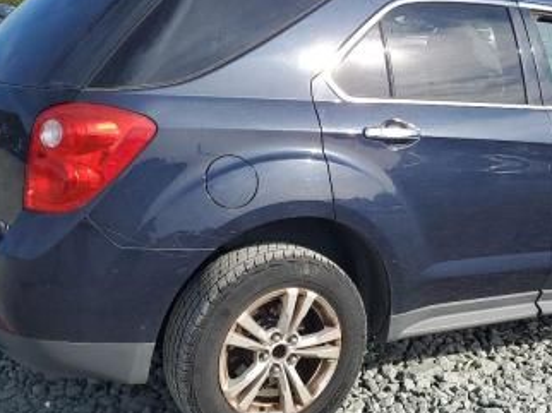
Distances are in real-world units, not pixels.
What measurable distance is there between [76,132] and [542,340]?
2.64 metres

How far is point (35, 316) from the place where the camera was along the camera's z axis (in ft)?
9.58

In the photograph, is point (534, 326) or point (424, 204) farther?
point (534, 326)

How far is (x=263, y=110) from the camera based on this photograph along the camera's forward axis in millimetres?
3006

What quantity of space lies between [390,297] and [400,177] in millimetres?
506

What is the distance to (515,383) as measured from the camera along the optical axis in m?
3.77

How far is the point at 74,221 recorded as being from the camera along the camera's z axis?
2848 mm

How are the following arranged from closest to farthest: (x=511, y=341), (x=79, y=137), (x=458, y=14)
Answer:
(x=79, y=137)
(x=458, y=14)
(x=511, y=341)

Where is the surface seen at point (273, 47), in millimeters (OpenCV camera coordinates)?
(-7, -588, 3108)

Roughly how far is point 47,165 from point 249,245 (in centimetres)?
75

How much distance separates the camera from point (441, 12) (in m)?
3.48

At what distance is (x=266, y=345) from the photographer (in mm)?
3110

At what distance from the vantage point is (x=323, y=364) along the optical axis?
325 centimetres

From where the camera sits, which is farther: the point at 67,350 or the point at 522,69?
the point at 522,69

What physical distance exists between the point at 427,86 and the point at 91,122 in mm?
1348

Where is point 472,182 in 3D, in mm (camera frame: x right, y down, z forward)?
(808, -99, 3388)

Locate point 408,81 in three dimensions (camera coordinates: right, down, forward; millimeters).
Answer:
(534, -503, 3329)

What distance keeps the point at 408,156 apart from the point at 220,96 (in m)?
0.78

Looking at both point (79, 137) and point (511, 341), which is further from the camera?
point (511, 341)

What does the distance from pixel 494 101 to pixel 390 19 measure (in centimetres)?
60

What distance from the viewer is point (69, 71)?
299 cm

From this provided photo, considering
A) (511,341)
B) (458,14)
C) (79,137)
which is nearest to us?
(79,137)

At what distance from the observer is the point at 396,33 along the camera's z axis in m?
3.35
